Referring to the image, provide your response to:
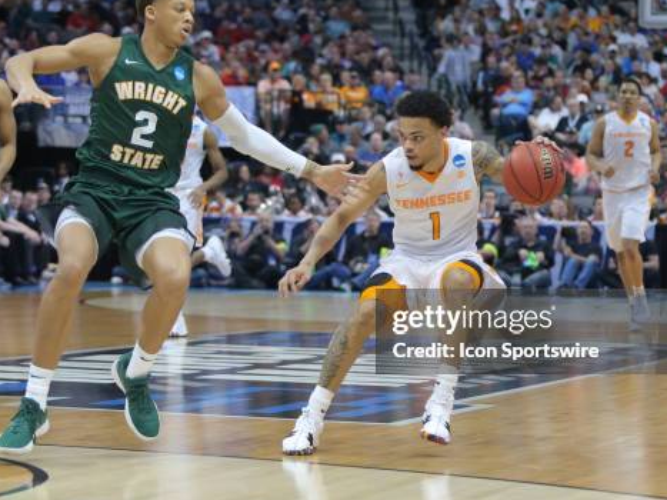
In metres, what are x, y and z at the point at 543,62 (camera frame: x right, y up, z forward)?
(3.33, 2.98, 23.45)

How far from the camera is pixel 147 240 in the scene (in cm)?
665

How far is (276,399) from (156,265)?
6.71 ft

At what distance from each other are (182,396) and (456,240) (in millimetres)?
2214

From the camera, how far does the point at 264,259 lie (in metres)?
19.1

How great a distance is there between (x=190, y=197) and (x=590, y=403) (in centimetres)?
448

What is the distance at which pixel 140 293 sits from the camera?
18.2 metres

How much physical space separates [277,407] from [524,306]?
7.80 m

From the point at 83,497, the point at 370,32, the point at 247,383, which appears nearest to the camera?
the point at 83,497

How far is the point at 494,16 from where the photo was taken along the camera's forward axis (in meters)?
25.6

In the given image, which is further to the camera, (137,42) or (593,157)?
(593,157)

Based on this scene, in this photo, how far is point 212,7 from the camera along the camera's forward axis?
26954 mm

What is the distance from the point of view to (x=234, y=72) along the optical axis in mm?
22878

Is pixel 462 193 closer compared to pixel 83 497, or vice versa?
pixel 83 497

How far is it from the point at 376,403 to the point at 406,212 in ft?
5.10

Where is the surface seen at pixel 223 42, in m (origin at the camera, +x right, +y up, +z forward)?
(-1.92, 3.62, 25.63)

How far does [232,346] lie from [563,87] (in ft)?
38.0

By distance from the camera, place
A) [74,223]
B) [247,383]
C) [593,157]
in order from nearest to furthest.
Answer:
1. [74,223]
2. [247,383]
3. [593,157]

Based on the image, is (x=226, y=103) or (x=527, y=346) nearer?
(x=226, y=103)

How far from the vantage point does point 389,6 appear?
28502 mm

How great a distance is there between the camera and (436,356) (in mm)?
11094

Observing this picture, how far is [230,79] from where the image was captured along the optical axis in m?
22.7

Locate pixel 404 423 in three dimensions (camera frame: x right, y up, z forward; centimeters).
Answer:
(36, -88, 752)
